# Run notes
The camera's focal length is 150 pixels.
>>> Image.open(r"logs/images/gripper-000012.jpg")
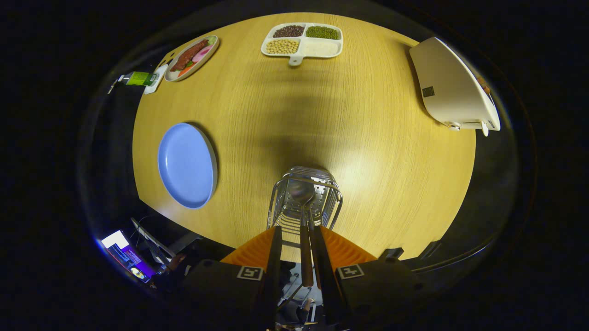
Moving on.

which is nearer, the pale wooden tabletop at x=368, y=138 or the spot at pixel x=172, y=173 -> The nearer one is the pale wooden tabletop at x=368, y=138.
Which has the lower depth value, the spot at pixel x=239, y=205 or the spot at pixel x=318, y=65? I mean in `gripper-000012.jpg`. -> The spot at pixel x=318, y=65, it seems.
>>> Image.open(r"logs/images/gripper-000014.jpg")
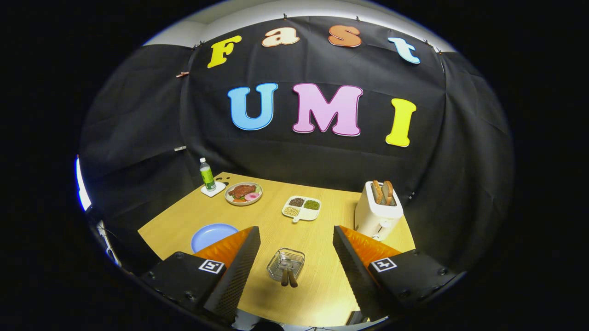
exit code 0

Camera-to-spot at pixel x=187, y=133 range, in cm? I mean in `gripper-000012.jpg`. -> About 24.3 centimetres.
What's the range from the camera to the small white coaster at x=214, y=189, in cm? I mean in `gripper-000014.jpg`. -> 75.8 centimetres, roughly.
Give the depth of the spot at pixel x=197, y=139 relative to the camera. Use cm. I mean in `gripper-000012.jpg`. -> About 24.6 centimetres.
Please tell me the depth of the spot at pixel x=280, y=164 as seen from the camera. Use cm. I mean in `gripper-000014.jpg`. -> 87.0 centimetres, roughly.
